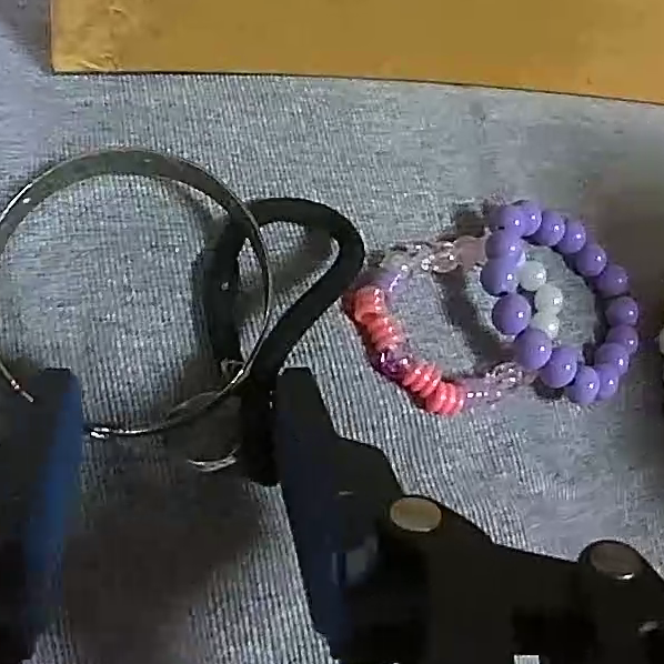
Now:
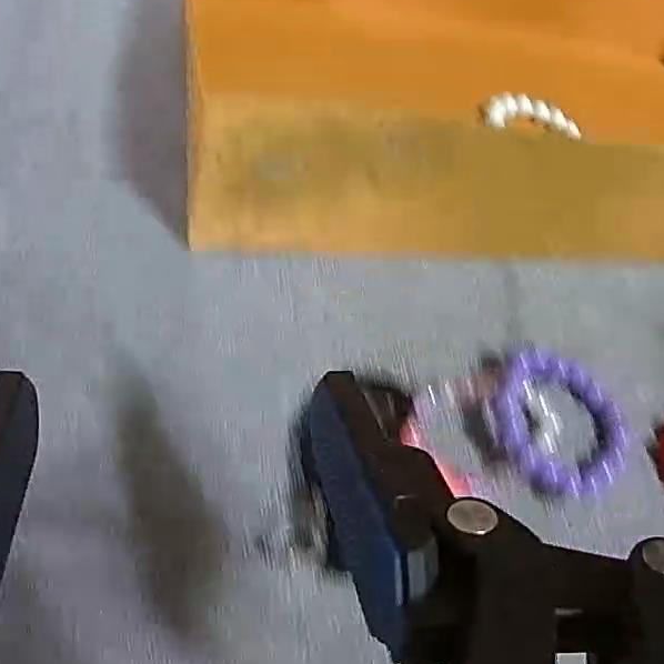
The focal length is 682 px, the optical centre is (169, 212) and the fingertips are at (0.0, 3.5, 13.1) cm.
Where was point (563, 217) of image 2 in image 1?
[534, 38]
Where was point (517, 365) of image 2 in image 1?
[505, 223]
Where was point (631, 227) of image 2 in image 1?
[602, 58]
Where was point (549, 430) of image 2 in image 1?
[548, 307]
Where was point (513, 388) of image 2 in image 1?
[502, 252]
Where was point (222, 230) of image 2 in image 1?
[99, 44]
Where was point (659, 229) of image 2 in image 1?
[631, 64]
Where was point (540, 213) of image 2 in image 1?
[510, 30]
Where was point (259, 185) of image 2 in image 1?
out of view
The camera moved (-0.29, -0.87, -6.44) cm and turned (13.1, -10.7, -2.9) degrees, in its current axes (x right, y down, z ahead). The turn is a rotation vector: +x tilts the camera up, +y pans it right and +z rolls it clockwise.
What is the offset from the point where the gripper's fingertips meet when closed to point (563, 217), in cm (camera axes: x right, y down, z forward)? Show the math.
Same point in image 1: (534, 38)
Lens distortion: large, but it mostly cancels out here
With the camera's turn undone = (534, 38) rotated by (-13.1, 10.7, 2.9) degrees = (709, 210)
Shift in x = 709 - 563 = 146 px
Pixels from centre = 709 - 169 = 540 px
Depth = (focal length × move right - pixels from centre × move ahead) / shift = (682 × (-0.29) - 540 × (-6.44)) / 146 = (-197.78 - (-3477.6)) / 146 = 3279.82 / 146 = 22.5 cm
Right of the camera ≈ 14.8 cm
Down from the camera ≈ 0.2 cm
From the fingertips = (right, down, depth) - fingertips = (14.8, 0.2, 22.5) - (0.0, 3.5, 13.1) = (14.8, -3.3, 9.4) cm
Would closing now pinch that exact spot? no
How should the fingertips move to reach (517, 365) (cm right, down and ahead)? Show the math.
Same point in image 1: (505, 223)
Lens distortion: too large to triangulate
Estimated depth ≈ 19.6 cm
Right of the camera ≈ 11.3 cm
Down from the camera ≈ 4.9 cm
From the fingertips = (right, down, depth) - fingertips = (11.3, 4.9, 19.6) - (0.0, 3.5, 13.1) = (11.3, 1.4, 6.5) cm
Would closing now pinch that exact spot? no
